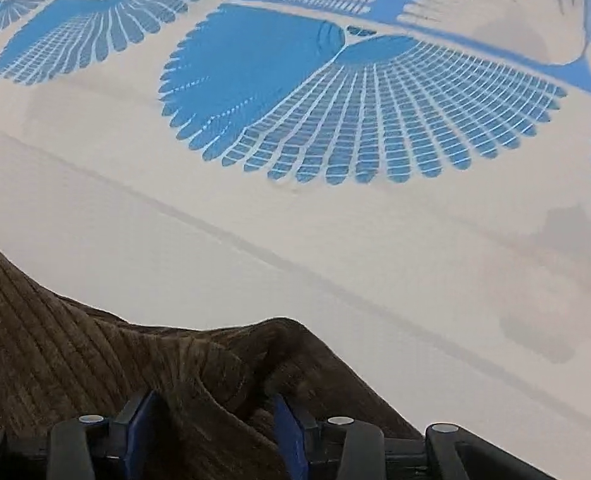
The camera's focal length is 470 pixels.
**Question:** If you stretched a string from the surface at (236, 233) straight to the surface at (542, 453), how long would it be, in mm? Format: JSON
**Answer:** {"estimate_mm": 163}

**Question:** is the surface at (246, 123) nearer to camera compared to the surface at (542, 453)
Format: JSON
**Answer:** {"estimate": false}

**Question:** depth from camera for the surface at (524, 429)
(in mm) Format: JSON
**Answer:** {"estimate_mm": 149}

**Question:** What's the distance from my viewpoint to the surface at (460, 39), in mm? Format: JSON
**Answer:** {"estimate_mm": 282}

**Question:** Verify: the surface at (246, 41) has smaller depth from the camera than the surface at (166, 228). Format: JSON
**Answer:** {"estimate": false}

